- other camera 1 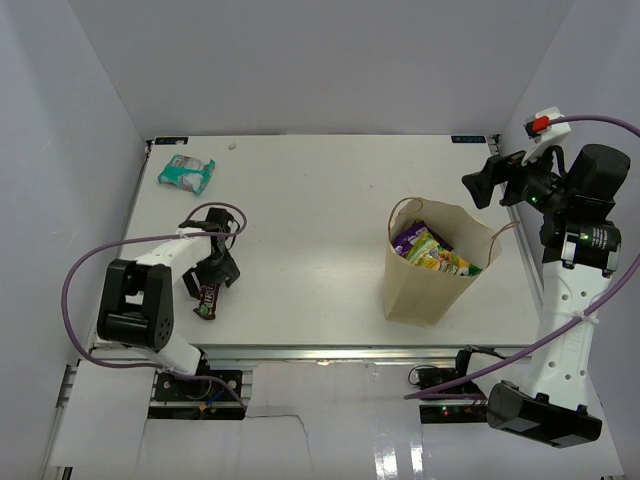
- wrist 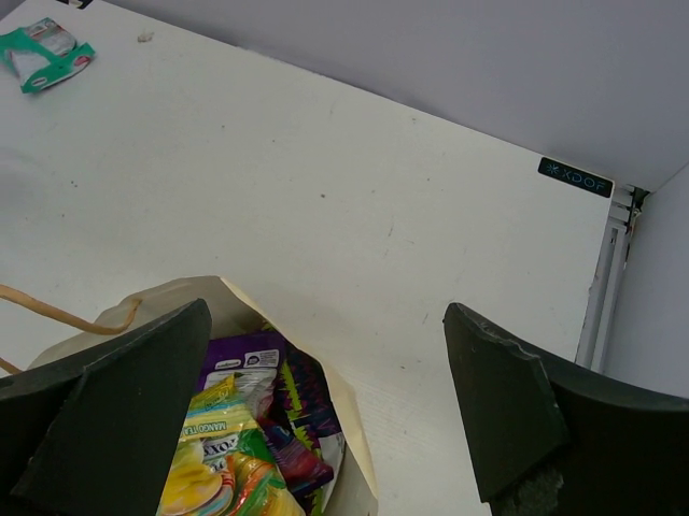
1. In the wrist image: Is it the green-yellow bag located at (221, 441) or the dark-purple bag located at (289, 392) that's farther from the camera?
dark-purple bag
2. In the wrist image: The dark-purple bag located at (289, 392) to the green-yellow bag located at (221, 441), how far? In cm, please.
7.7
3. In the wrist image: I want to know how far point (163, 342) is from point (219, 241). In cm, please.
49.3
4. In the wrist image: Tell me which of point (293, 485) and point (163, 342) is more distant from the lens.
point (293, 485)
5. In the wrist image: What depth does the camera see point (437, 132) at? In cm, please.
67.1
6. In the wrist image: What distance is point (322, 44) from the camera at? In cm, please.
67.6
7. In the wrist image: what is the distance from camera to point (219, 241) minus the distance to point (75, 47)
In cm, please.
-14.4
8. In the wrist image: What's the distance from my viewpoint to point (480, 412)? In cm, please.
11.3
